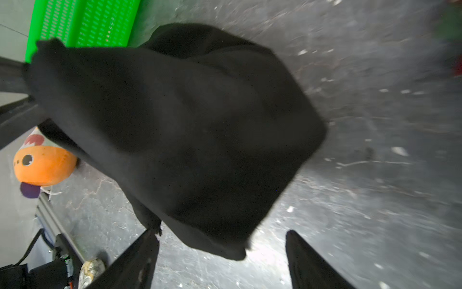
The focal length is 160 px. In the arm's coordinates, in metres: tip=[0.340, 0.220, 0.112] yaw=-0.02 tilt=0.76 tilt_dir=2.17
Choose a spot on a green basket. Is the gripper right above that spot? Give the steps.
Green basket: at (89, 23)
Going straight down, the gripper lands at: (266, 204)
Gap right in the picture ~ -0.256 m
Gap up in the picture ~ 0.251 m
Picture right, in the arm's axes = (cos(yaw), sin(yaw)) = (cos(-0.02), sin(-0.02)) = (1.000, -0.020)
Picture up, in the arm's axes = (-sin(yaw), cos(yaw)) = (0.020, 1.000)
Move = gap right * picture right + gap up * picture up = -0.256 * (1.000, -0.020) + 0.251 * (0.020, 1.000) = (-0.251, 0.256) m
Goal = tip + move = (0.340, 0.220) + (-0.251, 0.256) = (0.089, 0.476) m
Distance to move = sqrt((-0.251)**2 + 0.256**2) = 0.359 m
Lined up (within 0.02 m)? 0.359 >= 0.02, so no
